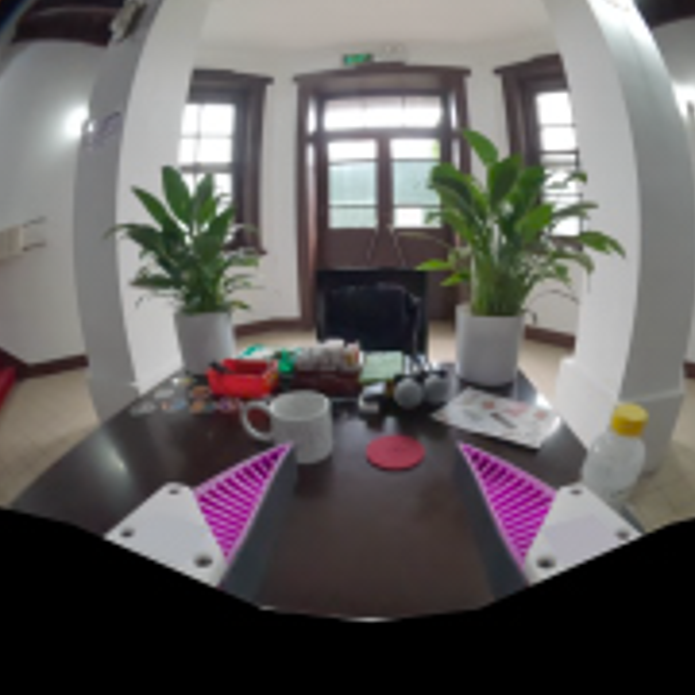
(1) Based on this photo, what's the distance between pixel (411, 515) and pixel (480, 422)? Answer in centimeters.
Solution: I get 25.5 cm.
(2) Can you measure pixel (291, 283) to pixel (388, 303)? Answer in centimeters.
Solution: Approximately 257.1 cm.
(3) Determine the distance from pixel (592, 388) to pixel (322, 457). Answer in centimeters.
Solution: 128.7 cm or so.
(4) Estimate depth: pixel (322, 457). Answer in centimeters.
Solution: Around 49.5 cm.
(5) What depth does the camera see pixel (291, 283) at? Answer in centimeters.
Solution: Roughly 354.2 cm.
